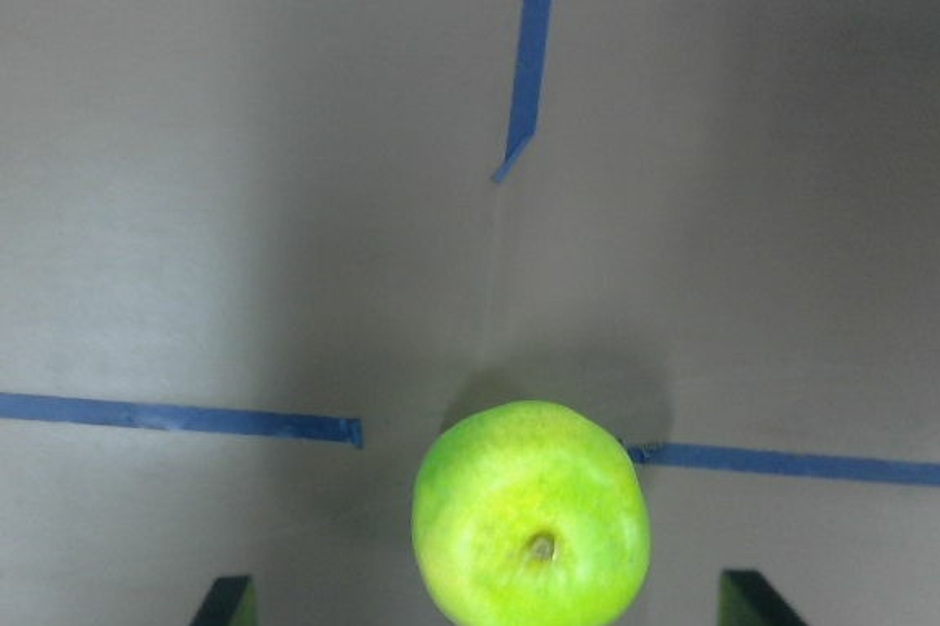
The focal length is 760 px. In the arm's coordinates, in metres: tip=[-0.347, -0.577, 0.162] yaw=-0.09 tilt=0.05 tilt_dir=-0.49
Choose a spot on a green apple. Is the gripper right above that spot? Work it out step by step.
Green apple: at (528, 514)
Spot straight below the gripper: (448, 453)
Offset right in the image ≈ 0.023 m
Offset up in the image ≈ -0.014 m
Image right, in the arm's axes = (cos(yaw), sin(yaw)) = (cos(-0.09), sin(-0.09)) = (0.996, -0.090)
Image up, in the arm's axes = (-sin(yaw), cos(yaw)) = (0.090, 0.996)
Move = offset right · image right + offset up · image up = 0.023 · (0.996, -0.090) + (-0.014) · (0.090, 0.996) = (0.022, -0.016) m
Goal = tip + move = (-0.347, -0.577) + (0.022, -0.016) = (-0.325, -0.593) m
Distance to move = √(0.022² + (-0.016)²) = 0.027 m
Lined up (within 0.02 m)? 0.027 ≥ 0.02, so no
